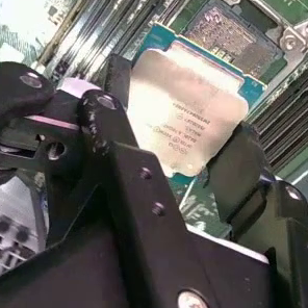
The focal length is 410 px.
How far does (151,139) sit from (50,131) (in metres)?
0.052

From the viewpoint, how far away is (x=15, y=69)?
0.106 meters

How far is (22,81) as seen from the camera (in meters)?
0.103

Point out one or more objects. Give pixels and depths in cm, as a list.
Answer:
- open socket (236, 30): 21.9 cm
- cpu (189, 108): 14.6 cm

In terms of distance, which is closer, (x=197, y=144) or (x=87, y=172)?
(x=87, y=172)

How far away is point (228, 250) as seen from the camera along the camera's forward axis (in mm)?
91

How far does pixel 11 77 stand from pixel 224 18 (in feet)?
0.477

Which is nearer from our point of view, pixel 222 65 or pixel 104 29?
pixel 222 65

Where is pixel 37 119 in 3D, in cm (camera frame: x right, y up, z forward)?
(-3.0, 0.9, 10.6)

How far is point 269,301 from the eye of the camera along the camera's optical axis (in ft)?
0.273

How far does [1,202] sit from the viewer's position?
1.028ft

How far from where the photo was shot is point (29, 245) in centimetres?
33.2

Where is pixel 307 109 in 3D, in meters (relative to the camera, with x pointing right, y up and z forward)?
(0.092, 0.027, 0.247)

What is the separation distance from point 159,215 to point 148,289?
0.019 m

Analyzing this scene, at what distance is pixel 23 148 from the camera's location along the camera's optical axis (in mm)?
105

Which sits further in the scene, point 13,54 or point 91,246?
point 13,54

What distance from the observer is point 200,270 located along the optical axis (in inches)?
2.76

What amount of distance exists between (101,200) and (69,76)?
160 mm
